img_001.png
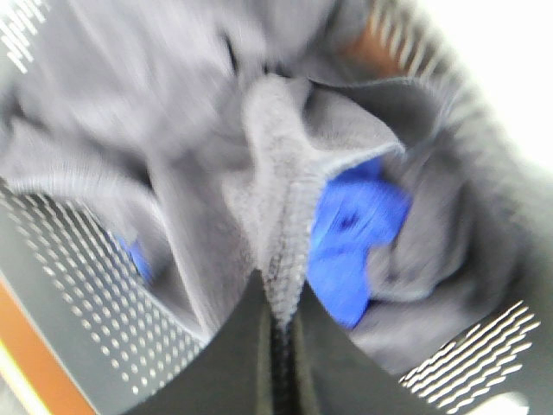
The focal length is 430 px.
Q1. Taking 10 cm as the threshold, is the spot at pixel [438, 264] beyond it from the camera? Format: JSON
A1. {"estimate": true}

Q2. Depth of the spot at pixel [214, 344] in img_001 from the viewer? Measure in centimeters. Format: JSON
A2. {"estimate_cm": 8}

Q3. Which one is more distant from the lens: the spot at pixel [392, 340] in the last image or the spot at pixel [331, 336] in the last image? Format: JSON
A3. {"estimate": "spot at pixel [392, 340] in the last image"}

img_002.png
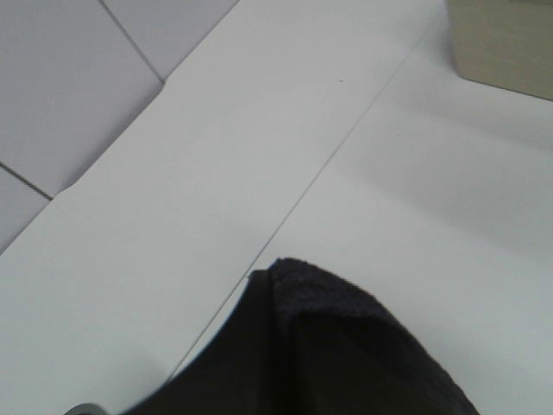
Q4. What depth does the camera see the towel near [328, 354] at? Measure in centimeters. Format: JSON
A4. {"estimate_cm": 8}

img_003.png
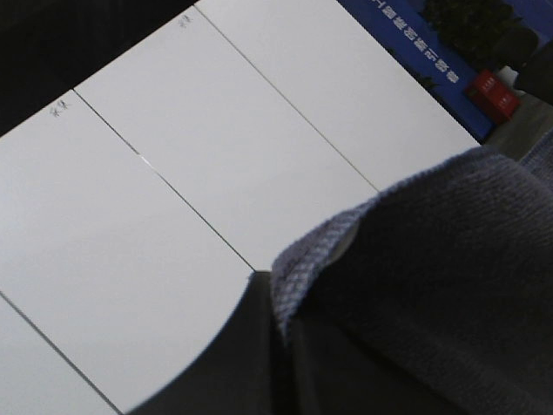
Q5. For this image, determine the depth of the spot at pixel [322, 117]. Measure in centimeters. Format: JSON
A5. {"estimate_cm": 113}

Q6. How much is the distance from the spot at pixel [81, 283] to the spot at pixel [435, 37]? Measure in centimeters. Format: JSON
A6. {"estimate_cm": 275}

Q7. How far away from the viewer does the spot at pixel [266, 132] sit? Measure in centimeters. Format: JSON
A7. {"estimate_cm": 108}

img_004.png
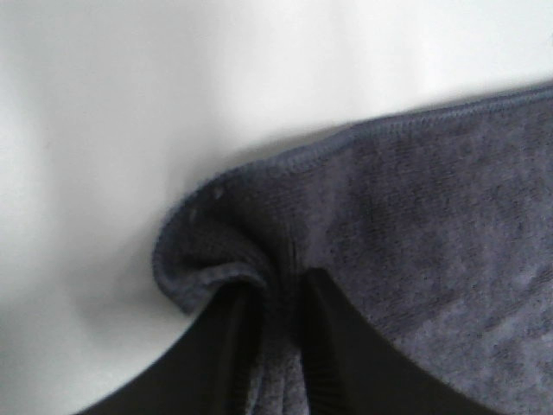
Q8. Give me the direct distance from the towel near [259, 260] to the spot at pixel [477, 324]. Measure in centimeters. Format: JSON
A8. {"estimate_cm": 9}

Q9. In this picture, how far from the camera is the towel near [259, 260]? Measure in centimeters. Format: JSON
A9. {"estimate_cm": 11}

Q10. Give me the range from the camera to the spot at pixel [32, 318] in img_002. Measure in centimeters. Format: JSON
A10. {"estimate_cm": 85}

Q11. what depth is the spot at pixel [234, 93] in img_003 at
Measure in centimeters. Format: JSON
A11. {"estimate_cm": 108}

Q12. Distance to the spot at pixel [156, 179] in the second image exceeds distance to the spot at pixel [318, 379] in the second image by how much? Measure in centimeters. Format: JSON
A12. {"estimate_cm": 87}

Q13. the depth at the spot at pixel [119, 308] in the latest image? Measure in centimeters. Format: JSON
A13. {"estimate_cm": 12}

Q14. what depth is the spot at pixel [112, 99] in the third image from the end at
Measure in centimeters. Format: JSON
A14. {"estimate_cm": 105}

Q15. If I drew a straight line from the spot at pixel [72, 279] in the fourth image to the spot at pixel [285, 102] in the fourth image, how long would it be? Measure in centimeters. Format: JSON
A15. {"estimate_cm": 8}

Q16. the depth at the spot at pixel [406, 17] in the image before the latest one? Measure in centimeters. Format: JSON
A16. {"estimate_cm": 284}

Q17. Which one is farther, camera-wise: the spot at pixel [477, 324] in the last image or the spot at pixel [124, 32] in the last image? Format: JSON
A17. {"estimate": "spot at pixel [477, 324] in the last image"}

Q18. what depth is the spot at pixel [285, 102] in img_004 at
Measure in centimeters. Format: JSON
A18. {"estimate_cm": 13}

